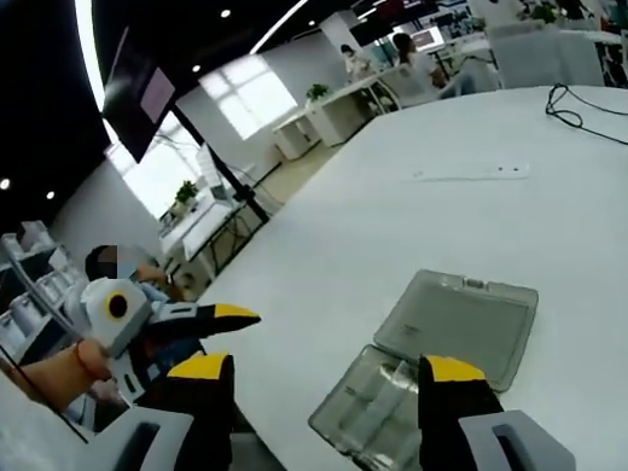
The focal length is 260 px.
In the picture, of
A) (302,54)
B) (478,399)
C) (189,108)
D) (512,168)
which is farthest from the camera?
(302,54)

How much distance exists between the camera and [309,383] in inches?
12.12

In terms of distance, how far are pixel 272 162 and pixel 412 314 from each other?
17.270 feet

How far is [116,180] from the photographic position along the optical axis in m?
3.689

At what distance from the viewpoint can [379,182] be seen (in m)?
0.618

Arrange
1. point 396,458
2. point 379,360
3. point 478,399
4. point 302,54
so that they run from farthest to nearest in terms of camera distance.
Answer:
point 302,54 → point 379,360 → point 396,458 → point 478,399

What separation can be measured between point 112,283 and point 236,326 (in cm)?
13.5

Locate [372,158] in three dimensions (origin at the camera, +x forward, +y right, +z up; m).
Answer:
(0.770, 0.183, 0.244)

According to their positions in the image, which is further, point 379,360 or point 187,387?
point 379,360

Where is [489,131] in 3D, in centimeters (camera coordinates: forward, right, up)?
(50.5, 44.7, 27.6)

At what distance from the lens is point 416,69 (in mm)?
1510

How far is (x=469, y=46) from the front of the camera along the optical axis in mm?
1838

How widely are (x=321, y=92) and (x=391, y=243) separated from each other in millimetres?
4341

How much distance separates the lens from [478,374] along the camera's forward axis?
0.241 ft

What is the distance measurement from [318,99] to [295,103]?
5.047 ft

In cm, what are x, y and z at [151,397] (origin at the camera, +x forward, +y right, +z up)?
(6.2, -5.7, -5.5)

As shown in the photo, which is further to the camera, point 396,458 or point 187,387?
point 396,458

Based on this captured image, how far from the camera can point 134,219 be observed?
3.949 m

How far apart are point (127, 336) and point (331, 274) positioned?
35.1 centimetres

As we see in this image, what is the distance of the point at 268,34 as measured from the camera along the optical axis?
164.63 inches

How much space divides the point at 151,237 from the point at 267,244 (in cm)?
449.1

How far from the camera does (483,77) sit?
1.494 meters

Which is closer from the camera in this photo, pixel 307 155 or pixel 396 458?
pixel 396 458
